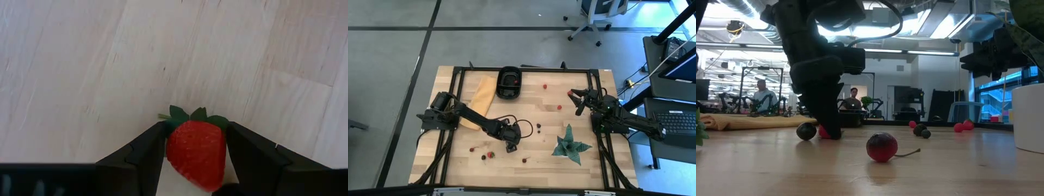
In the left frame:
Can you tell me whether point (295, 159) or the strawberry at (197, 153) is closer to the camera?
point (295, 159)

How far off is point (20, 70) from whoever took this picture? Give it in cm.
roughly 10.5 centimetres

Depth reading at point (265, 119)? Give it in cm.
roughly 10.5 centimetres

